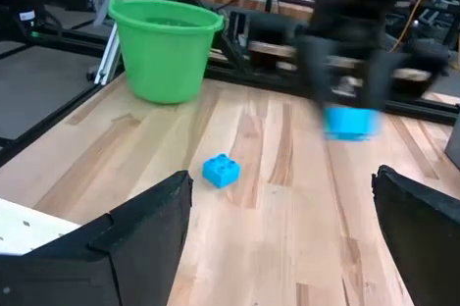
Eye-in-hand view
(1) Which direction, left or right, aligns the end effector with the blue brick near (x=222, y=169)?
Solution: left
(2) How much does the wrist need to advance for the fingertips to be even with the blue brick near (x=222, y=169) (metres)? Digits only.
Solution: 0.23
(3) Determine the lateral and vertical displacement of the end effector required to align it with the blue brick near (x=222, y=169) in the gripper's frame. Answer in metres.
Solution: left by 0.05, down by 0.11
